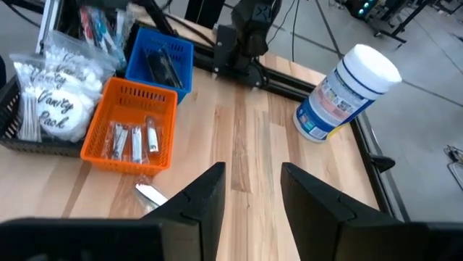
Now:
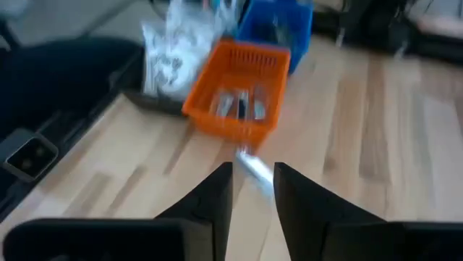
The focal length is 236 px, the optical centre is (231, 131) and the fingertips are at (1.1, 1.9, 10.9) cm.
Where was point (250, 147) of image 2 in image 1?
[148, 178]
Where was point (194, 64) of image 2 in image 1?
[86, 103]
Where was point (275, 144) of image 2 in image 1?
[168, 172]
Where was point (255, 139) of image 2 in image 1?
[152, 171]
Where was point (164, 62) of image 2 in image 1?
[50, 103]
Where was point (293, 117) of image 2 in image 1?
[181, 143]
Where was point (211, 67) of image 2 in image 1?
[103, 105]
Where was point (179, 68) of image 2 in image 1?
[68, 108]
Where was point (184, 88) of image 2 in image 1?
[76, 128]
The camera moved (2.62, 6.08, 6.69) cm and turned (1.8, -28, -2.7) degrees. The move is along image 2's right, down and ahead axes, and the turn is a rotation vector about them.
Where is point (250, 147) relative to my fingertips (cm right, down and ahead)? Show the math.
Match in image 1: (148, 178)
Lens distortion: small
Corrected for the turn = (148, 178) rotated by (-1.8, 28, 2.7) degrees = (264, 182)
Disparity in y = 182 − 147 = 35 px
Pixels from centre = 182 − 131 = 51 px
Depth = (focal length × move down − pixels from centre × move ahead) ÷ disparity = (236 × 6.08 − 51 × 6.69) ÷ 35 = (1434.88 − 341.19) ÷ 35 = 1093.69 ÷ 35 = 31.2 cm
Right of the camera = (x − centre x) × depth ÷ focal length = (250 − 231) × 31.2 ÷ 236 = 2.5 cm
Down from the camera = (y − centre y) × depth ÷ focal length = (147 − 131) × 31.2 ÷ 236 = 2.1 cm
From the fingertips = (right, down, depth) − fingertips = (2.5, 2.1, 31.2) − (1.1, 1.9, 10.9) = (1.4, 0.2, 20.3) cm
If I closed now, would that point be between the fingertips? no
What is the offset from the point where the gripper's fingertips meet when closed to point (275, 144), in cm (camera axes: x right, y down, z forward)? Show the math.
Match in image 1: (168, 172)
Lens distortion: small
Corrected for the turn = (168, 172) rotated by (-1.8, 28, 2.7) degrees = (284, 179)
Disparity in y = 179 − 144 = 35 px
Pixels from centre = 179 − 131 = 48 px
Depth = (focal length × move down − pixels from centre × move ahead) ÷ disparity = (236 × 6.08 − 48 × 6.69) ÷ 35 = (1434.88 − 321.12) ÷ 35 = 1113.76 ÷ 35 = 31.8 cm
Right of the camera = (x − centre x) × depth ÷ focal length = (275 − 231) × 31.8 ÷ 236 = 5.9 cm
Down from the camera = (y − centre y) × depth ÷ focal length = (144 − 131) × 31.8 ÷ 236 = 1.8 cm
From the fingertips = (right, down, depth) − fingertips = (5.9, 1.8, 31.8) − (1.1, 1.9, 10.9) = (4.8, -0.1, 20.9) cm
If I closed now, would that point be between the fingertips? no
